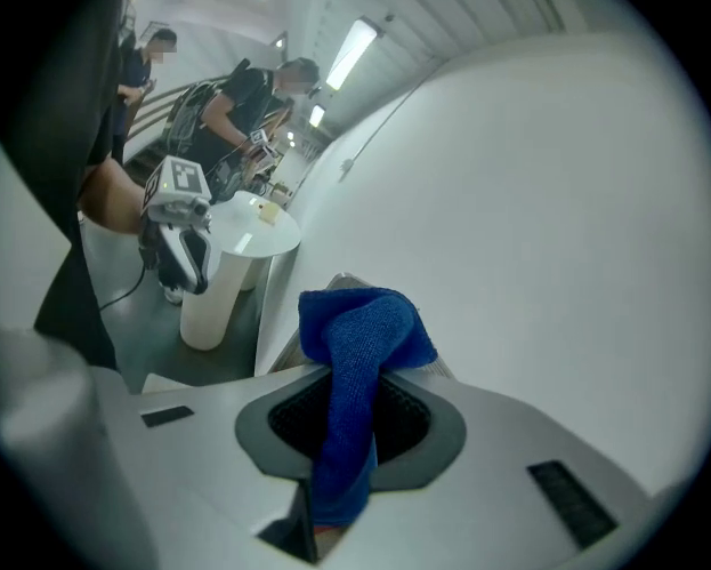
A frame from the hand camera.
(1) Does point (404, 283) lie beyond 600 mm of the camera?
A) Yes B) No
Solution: B)
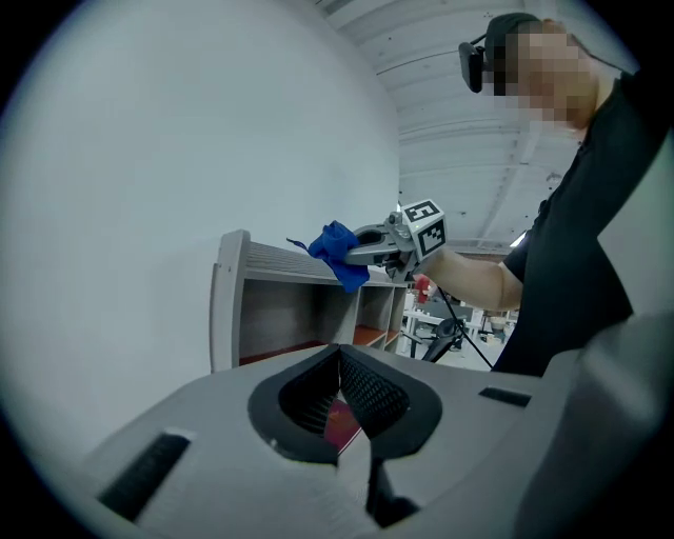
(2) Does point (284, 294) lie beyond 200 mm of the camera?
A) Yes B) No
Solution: A)
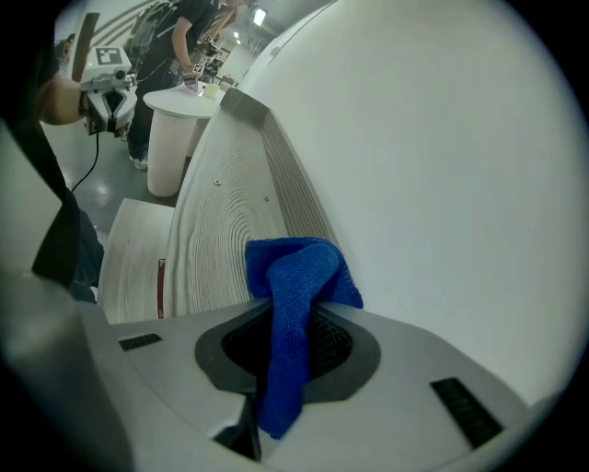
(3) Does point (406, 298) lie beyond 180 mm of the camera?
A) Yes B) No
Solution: B)
